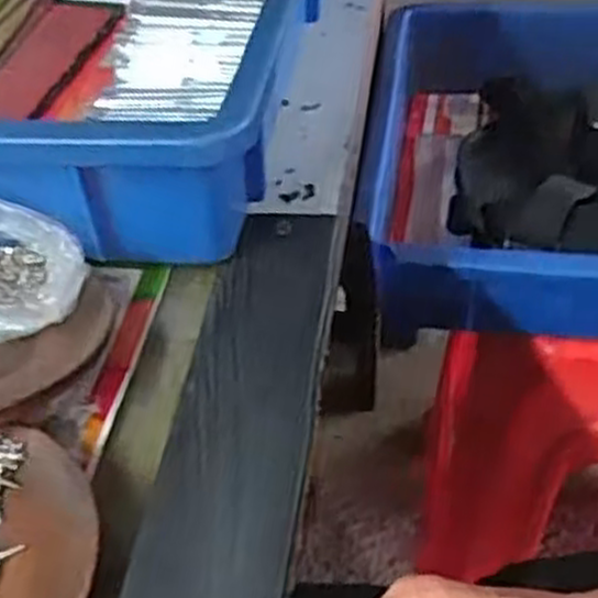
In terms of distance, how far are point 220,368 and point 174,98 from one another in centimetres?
19.9

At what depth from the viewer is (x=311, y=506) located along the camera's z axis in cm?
102.9

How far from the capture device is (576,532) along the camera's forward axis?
3.336 ft

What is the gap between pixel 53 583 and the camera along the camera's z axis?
274 mm

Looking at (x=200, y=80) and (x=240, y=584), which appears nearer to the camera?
(x=240, y=584)

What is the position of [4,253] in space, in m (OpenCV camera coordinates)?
(-0.131, -0.020, 0.383)

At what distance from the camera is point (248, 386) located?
12.96 inches

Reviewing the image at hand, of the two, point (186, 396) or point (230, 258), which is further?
point (230, 258)

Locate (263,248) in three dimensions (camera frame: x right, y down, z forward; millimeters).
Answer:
(-16, -22, 386)

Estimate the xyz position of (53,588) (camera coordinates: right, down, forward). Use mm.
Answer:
(-78, 91, 272)

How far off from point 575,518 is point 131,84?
0.76 m

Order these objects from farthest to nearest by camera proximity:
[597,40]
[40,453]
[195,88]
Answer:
1. [597,40]
2. [195,88]
3. [40,453]

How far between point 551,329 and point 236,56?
0.24m

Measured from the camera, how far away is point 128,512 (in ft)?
0.99

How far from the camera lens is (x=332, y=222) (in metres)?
0.40

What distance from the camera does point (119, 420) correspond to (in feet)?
1.09

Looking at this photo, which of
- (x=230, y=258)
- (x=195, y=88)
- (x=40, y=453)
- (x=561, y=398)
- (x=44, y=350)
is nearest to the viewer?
(x=40, y=453)

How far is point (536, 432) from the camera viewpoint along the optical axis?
59.0 centimetres

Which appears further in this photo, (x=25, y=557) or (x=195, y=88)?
(x=195, y=88)

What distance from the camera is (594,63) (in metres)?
0.70

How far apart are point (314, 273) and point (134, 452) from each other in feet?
0.36

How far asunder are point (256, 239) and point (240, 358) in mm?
73

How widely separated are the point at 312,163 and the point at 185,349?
137 millimetres
